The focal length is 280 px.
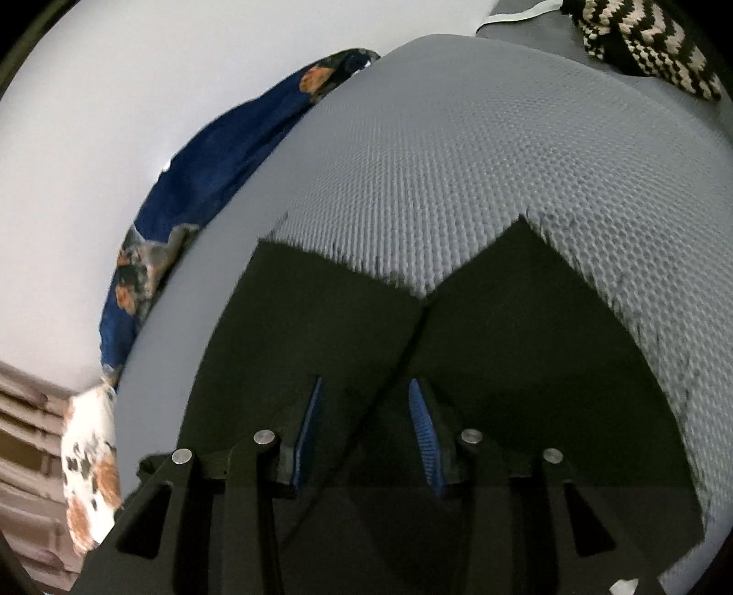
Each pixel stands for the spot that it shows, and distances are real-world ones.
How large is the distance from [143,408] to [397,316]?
0.50 metres

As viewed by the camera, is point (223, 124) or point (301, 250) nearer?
point (301, 250)

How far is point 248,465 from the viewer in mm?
63

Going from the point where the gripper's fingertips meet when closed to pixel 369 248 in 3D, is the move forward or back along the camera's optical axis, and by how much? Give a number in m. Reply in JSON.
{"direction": "forward", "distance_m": 0.036}

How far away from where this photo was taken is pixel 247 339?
20.1 cm

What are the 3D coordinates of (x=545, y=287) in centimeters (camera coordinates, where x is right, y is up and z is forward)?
(7.5, 0.9, 10.0)

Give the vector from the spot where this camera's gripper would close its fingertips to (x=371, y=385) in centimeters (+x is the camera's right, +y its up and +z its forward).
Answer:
(0.2, 0.1, 0.2)

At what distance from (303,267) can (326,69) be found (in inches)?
13.53

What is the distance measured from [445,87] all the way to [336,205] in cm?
15.2

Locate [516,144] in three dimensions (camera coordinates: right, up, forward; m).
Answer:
(0.090, 0.098, 0.128)

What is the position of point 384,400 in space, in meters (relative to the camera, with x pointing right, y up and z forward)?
(0.009, -0.042, 0.125)

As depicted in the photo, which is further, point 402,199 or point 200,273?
point 200,273

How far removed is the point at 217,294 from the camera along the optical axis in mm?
277

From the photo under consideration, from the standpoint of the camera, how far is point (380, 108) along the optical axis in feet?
0.75

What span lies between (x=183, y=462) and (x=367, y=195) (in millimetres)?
185

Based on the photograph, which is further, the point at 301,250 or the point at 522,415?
the point at 301,250

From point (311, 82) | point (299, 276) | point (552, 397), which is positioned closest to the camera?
point (552, 397)

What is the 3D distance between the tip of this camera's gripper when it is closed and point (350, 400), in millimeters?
12

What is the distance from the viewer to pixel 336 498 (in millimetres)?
118

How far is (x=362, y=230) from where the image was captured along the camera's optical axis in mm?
174

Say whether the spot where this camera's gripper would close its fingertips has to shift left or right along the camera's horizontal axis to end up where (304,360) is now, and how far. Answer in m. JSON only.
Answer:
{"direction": "left", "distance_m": 0.037}

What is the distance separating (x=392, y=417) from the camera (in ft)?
0.40

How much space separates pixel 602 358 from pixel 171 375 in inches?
16.50

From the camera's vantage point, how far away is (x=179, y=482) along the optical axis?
2.06 inches

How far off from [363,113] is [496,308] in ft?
0.82

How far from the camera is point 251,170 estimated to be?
36.0 centimetres

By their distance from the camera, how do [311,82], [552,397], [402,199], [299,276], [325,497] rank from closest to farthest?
[552,397] < [325,497] < [402,199] < [299,276] < [311,82]
